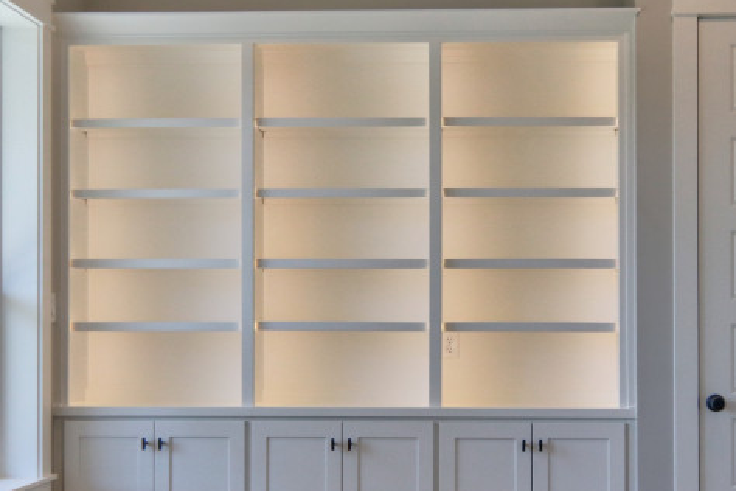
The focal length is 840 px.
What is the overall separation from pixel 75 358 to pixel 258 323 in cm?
76

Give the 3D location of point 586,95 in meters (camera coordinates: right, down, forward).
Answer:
(0.96, -0.65, 3.63)

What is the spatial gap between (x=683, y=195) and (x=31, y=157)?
2522 millimetres

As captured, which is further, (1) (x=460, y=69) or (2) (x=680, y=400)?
(1) (x=460, y=69)

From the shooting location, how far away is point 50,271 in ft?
11.4

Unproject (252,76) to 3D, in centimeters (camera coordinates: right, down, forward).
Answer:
(-45, -67, 353)

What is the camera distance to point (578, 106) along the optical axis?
363cm

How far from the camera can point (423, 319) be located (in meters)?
3.66

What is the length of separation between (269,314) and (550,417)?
4.28ft

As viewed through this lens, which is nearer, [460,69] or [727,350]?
[727,350]

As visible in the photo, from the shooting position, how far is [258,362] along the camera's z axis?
3.50 m

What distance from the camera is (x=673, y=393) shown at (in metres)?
3.10

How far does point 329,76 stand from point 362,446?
1622mm

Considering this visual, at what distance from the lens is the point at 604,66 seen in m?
3.60

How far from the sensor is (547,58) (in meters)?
3.63

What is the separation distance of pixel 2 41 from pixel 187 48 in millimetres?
680

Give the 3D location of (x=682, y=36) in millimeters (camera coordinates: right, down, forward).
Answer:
(1223, -808, 3205)

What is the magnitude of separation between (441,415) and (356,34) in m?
1.56

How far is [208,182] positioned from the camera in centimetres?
376

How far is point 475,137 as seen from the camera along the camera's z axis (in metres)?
3.66
